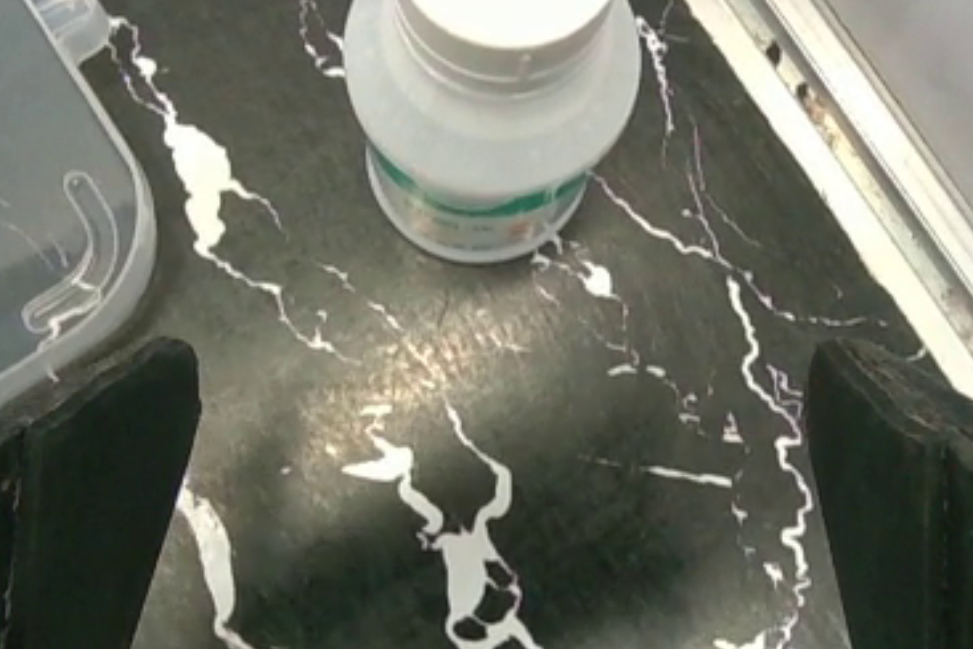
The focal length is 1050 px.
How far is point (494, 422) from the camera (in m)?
0.212
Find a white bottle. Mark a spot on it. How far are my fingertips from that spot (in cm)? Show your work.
Where the fingertips would meet: pixel (499, 357), depth ≈ 14.9 cm
White bottle: pixel (491, 56), depth ≈ 12.7 cm
Forward = object depth - fingertip depth = 12.7 - 14.9 = -2.2 cm
Right of the fingertips ≈ 0.0 cm
Down from the fingertips ≈ -3.9 cm
Total distance = √(forward² + right² + down²) = √((-2.2)² + 0.0² + (-3.9)²) = 4.5 cm
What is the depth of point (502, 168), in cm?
15.5
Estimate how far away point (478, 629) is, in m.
0.203
